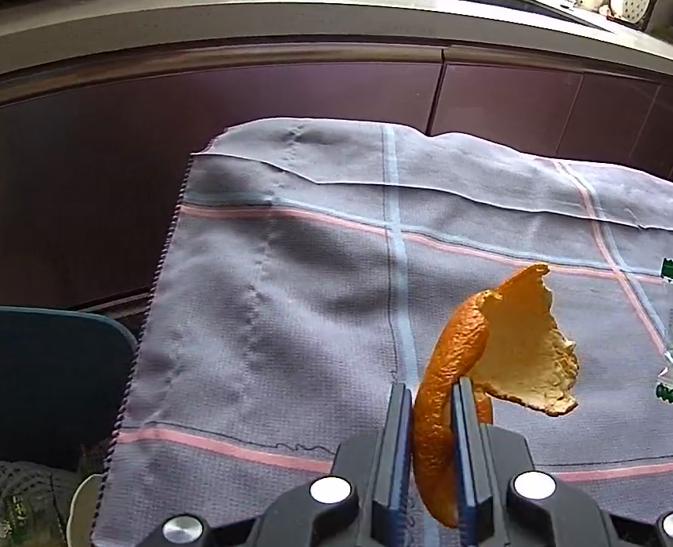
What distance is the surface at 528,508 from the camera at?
That's 7.0 centimeters.
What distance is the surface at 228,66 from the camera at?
That's 49.4 centimeters.
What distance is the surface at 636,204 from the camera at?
That's 35.8 centimeters.
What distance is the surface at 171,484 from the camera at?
That's 16.0 centimeters.
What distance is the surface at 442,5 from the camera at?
That's 60.2 centimeters.
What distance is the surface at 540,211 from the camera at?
That's 33.2 centimeters.
